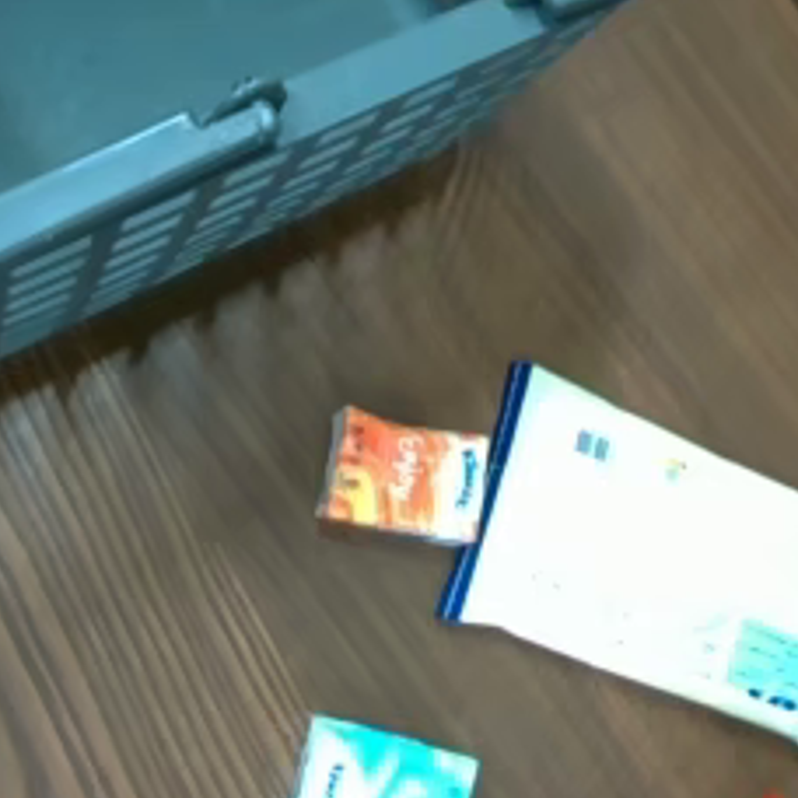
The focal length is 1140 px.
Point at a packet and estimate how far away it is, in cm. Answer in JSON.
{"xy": [663, 565], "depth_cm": 56.6}
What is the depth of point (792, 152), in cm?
70.8
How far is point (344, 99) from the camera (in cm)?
29.0
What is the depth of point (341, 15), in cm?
58.8
